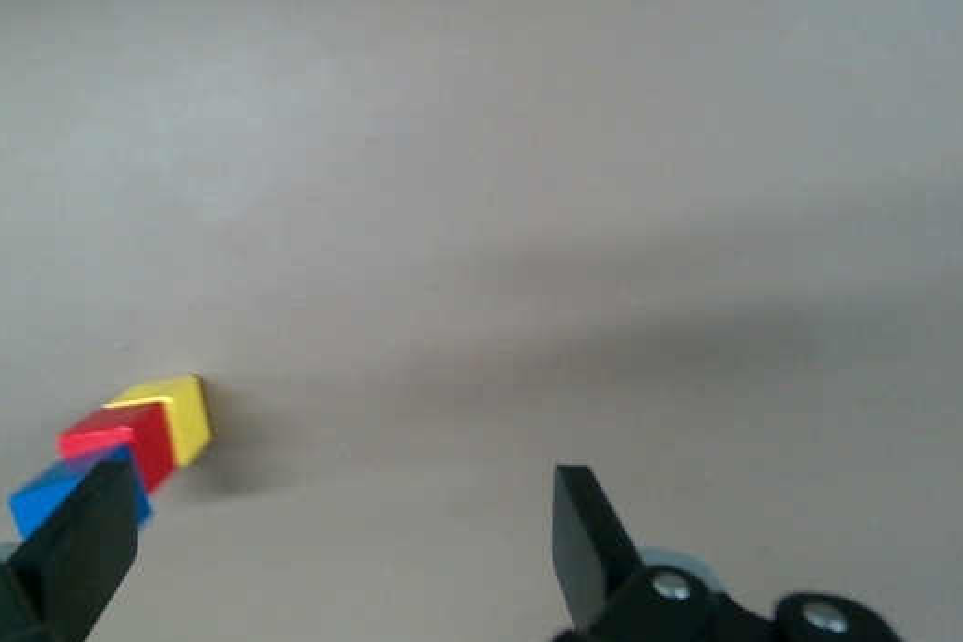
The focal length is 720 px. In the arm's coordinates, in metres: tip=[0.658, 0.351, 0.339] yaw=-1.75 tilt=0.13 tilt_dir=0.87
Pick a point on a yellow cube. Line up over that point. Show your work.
Yellow cube: pixel (179, 395)
Where the gripper would land: (432, 283)
Error right in the picture ≈ -0.174 m
Error up in the picture ≈ -0.074 m
Picture right, in the arm's axes = (cos(yaw), sin(yaw)) = (cos(-1.75), sin(-1.75)) = (-0.178, -0.984)
Picture up, in the arm's axes = (-sin(yaw), cos(yaw)) = (0.984, -0.178)
Move = error right × picture right + error up × picture up = -0.174 × (-0.178, -0.984) + (-0.074) × (0.984, -0.178) = (-0.042, 0.184) m
Goal = tip + move = (0.658, 0.351) + (-0.042, 0.184) = (0.616, 0.535) m
Length of the move = √((-0.042)² + 0.184²) = 0.189 m
Already lined up (within 0.02 m)? 0.189 ≥ 0.02, so no
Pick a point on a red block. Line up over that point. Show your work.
Red block: pixel (139, 428)
Where the gripper would land: (432, 283)
Error right in the picture ≈ -0.176 m
Error up in the picture ≈ -0.079 m
Picture right, in the arm's axes = (cos(yaw), sin(yaw)) = (cos(-1.75), sin(-1.75)) = (-0.178, -0.984)
Picture up, in the arm's axes = (-sin(yaw), cos(yaw)) = (0.984, -0.178)
Move = error right × picture right + error up × picture up = -0.176 × (-0.178, -0.984) + (-0.079) × (0.984, -0.178) = (-0.046, 0.187) m
Goal = tip + move = (0.658, 0.351) + (-0.046, 0.187) = (0.612, 0.538) m
Length of the move = √((-0.046)² + 0.187²) = 0.193 m
Already lined up (within 0.02 m)? 0.193 ≥ 0.02, so no
